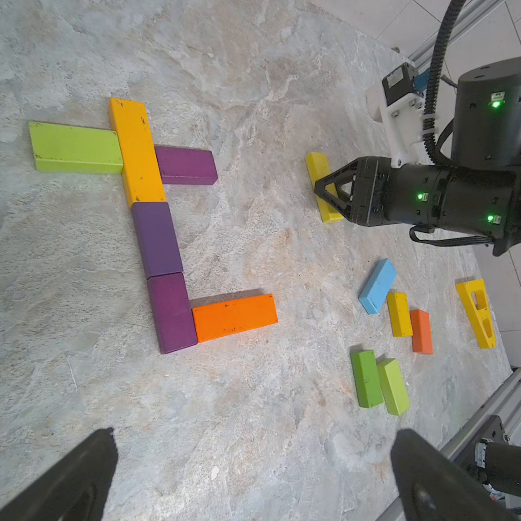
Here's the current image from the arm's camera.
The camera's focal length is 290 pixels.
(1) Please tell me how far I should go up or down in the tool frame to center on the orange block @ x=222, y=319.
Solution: 6.1 centimeters down
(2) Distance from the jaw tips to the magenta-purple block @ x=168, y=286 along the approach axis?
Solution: approximately 14.4 centimeters
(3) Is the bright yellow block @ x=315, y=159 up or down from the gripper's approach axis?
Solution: up
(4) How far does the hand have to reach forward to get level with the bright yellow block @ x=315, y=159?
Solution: approximately 33.8 centimeters
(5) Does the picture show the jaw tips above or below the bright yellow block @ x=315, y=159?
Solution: below
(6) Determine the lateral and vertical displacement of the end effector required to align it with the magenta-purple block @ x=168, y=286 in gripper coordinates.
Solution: 7.2 centimeters to the left, 2.7 centimeters down
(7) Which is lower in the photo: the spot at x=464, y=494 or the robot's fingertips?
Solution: the spot at x=464, y=494
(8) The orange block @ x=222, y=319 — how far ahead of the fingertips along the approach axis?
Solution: approximately 14.9 centimeters
